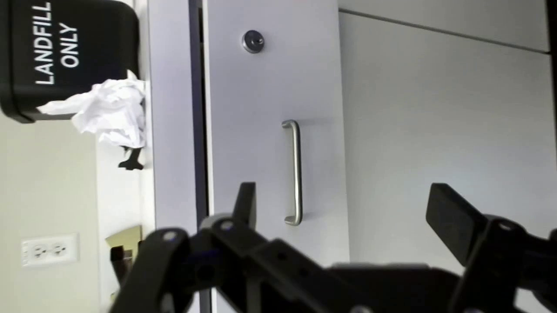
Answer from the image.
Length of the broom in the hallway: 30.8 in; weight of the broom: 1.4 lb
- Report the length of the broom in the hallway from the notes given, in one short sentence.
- The broom in the hallway is 30.8 in long.
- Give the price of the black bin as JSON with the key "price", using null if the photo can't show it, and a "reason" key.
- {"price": null, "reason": "The photo can't show what the bin cost."}
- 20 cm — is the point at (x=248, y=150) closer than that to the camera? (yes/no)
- No
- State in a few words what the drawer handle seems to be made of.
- Brushed metal, probably steel
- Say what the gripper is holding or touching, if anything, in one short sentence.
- The gripper doesn't appear to be holding or touching anything.
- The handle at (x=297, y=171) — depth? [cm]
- 30.3 cm
